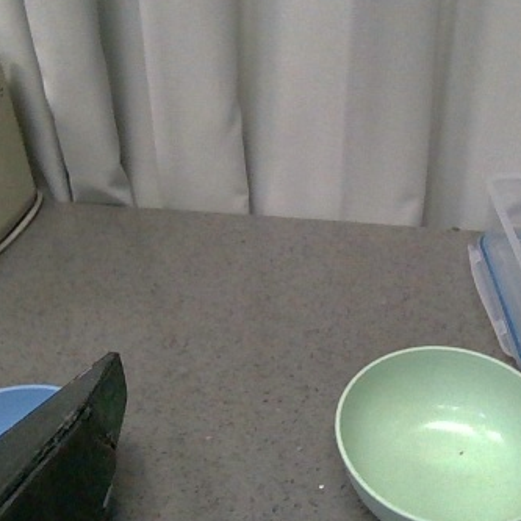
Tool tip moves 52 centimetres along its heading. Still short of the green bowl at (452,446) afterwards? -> No.
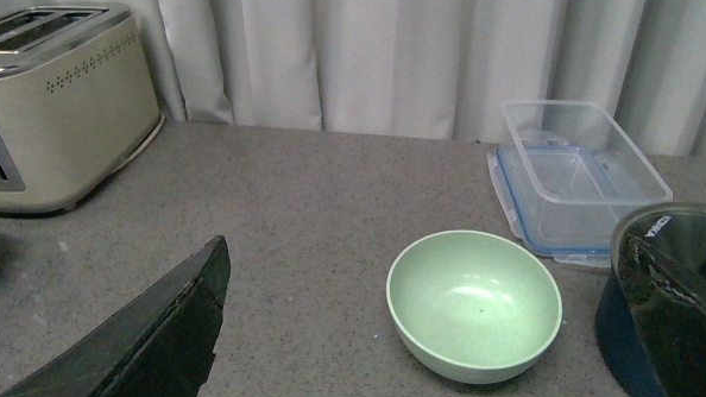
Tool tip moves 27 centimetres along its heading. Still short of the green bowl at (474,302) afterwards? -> No.
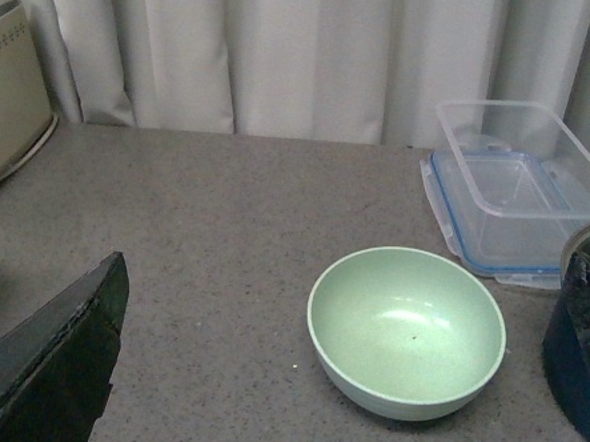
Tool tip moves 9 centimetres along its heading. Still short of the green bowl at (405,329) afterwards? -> Yes.
